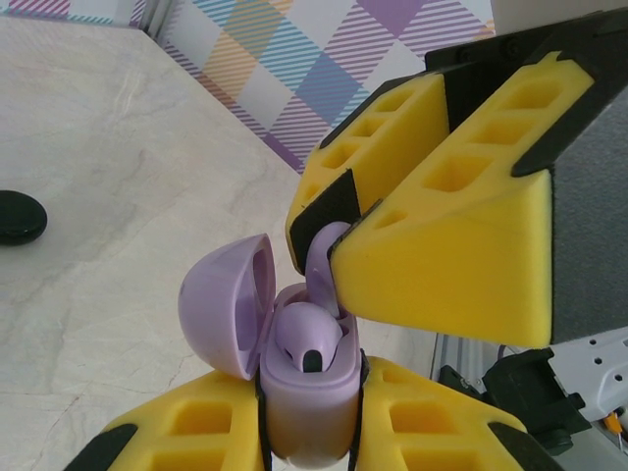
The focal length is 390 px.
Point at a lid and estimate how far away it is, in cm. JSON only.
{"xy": [228, 289], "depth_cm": 6.9}
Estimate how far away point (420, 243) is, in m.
0.066
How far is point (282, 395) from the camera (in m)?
0.068
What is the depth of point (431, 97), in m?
0.103
